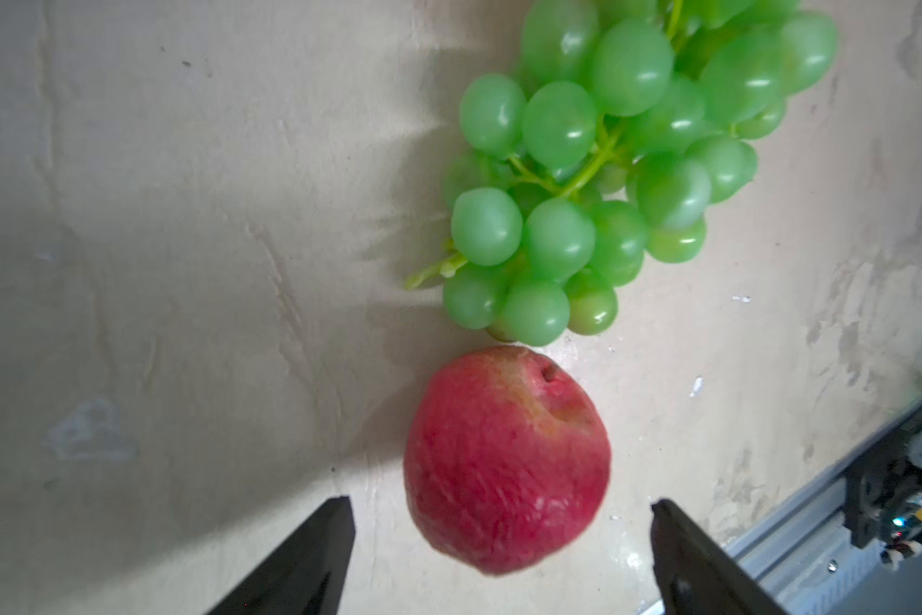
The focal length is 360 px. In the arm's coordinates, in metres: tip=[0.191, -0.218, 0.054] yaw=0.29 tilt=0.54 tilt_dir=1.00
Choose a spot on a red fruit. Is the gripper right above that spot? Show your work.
Red fruit: at (506, 456)
Going straight down, the gripper lands at: (496, 524)
Gap right in the picture ≈ -0.001 m
Gap up in the picture ≈ 0.020 m
Picture right, in the arm's axes = (cos(yaw), sin(yaw)) = (cos(0.29), sin(0.29)) = (0.958, 0.286)
Picture up, in the arm's axes = (-sin(yaw), cos(yaw)) = (-0.286, 0.958)
Move = gap right · picture right + gap up · picture up = -0.001 · (0.958, 0.286) + 0.020 · (-0.286, 0.958) = (-0.007, 0.019) m
New position = tip + move = (0.191, -0.218) + (-0.007, 0.019) = (0.184, -0.199) m
Length of the move = √((-0.007)² + 0.019²) = 0.02025 m
Lined up (within 0.02 m)? 0.02025 ≥ 0.02, so no
